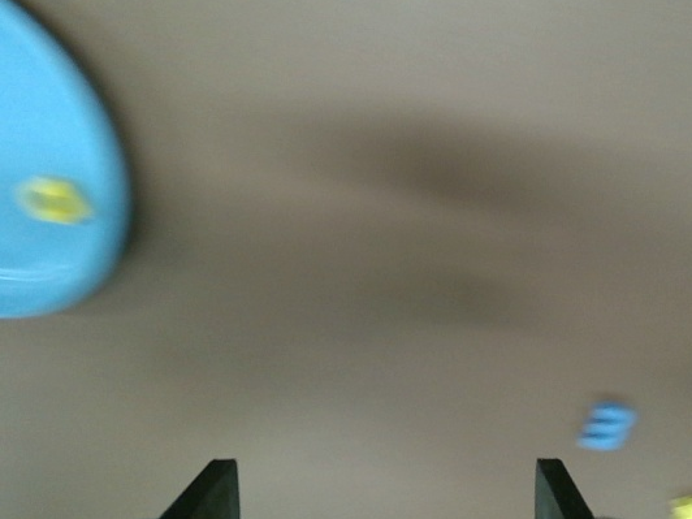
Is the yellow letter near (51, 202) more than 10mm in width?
Yes
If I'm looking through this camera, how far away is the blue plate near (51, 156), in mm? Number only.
279
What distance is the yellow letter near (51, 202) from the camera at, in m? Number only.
0.286
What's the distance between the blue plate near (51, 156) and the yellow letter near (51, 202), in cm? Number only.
2.6
